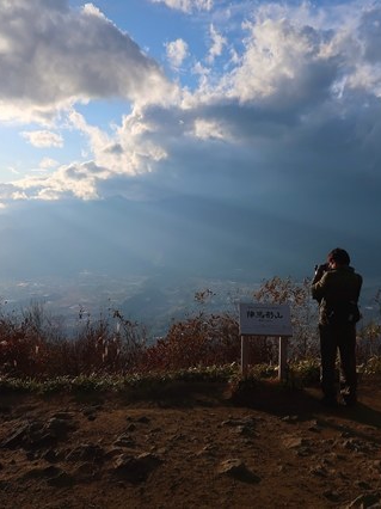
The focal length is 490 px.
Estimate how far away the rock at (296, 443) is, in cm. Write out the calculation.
Endpoints: (282, 442), (309, 442)
Actual size ≈ 27.9 cm
Apparent size = 309 − 282 = 27 px
Distance from the camera = focal length × actual size / apparent size = 490 × 27.9 / 27 = 506.3 cm
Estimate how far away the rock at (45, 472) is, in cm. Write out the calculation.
Endpoints: (22, 476), (63, 470)
Actual size ≈ 37.0 cm
Apparent size = √((63 − 22)² + (476 − 470)²) = 41 px
Distance from the camera = focal length × actual size / apparent size = 490 × 37.0 / 41 = 442.2 cm
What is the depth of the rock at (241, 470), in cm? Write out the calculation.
Endpoints: (218, 466), (259, 479)
Actual size ≈ 37.9 cm
Apparent size = √((259 − 218)² + (479 − 466)²) = 43 px
Distance from the camera = focal length × actual size / apparent size = 490 × 37.9 / 43 = 431.9 cm
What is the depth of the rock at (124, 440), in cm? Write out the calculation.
Endpoints: (112, 444), (137, 444)
Actual size ≈ 25.6 cm
Apparent size = 137 − 112 = 25 px
Distance from the camera = focal length × actual size / apparent size = 490 × 25.6 / 25 = 501.8 cm
